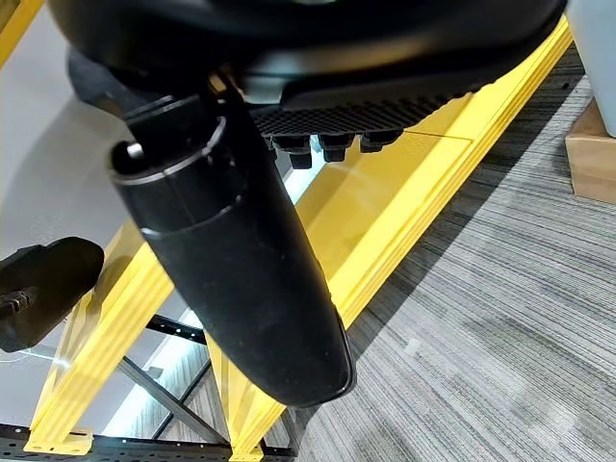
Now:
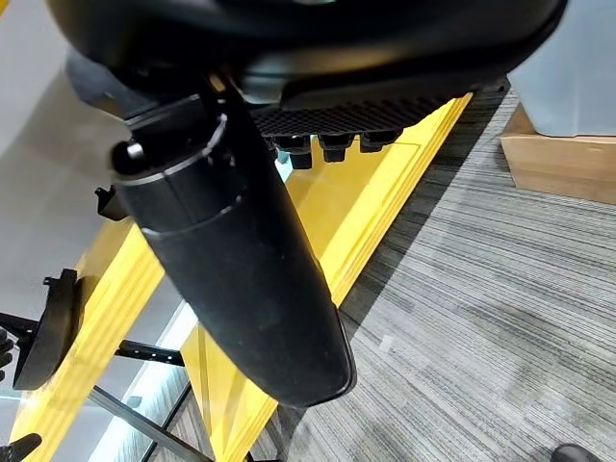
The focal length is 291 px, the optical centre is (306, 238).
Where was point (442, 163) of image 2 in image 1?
[492, 162]
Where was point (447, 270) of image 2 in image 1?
[487, 278]
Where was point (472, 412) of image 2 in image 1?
[500, 429]
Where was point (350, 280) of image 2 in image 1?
[381, 279]
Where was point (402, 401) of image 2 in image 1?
[425, 409]
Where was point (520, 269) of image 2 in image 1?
[570, 283]
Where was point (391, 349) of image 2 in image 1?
[417, 354]
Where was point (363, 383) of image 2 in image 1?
[384, 384]
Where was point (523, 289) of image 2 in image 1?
[571, 305]
